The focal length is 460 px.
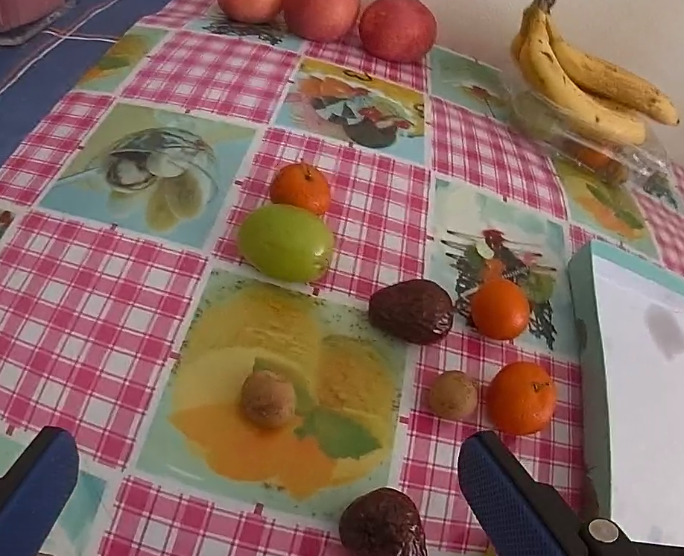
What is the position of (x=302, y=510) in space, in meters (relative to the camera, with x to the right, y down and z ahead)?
(-0.014, 0.102, 0.183)

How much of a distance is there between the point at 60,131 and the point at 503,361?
33.6 cm

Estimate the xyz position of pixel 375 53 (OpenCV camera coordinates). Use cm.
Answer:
(4.0, -22.5, 42.2)

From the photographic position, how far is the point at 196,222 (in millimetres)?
257

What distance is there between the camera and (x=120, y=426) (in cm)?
18.2

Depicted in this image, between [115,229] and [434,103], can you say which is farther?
[434,103]

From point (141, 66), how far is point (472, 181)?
0.935 feet

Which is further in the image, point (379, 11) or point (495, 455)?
point (379, 11)

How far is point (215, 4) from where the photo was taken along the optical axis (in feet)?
1.440

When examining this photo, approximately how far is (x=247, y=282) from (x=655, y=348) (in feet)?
1.006

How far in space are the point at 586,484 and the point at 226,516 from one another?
196mm

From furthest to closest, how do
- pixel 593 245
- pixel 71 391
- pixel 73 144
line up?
1. pixel 593 245
2. pixel 73 144
3. pixel 71 391

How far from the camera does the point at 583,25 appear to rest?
427 millimetres

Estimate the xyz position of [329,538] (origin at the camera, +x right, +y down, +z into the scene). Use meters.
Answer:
(-0.002, 0.114, 0.178)

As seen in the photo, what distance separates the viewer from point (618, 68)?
36.7 cm

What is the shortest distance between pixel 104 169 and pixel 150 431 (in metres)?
0.176

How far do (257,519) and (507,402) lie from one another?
132mm

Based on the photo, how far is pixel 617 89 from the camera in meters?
0.373

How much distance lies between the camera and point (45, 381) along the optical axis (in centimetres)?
18.1

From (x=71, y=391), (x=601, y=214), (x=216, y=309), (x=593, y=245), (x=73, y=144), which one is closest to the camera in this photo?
(x=71, y=391)

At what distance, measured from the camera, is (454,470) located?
8.34 inches

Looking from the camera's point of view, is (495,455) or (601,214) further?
(601,214)

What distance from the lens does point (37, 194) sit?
239 mm
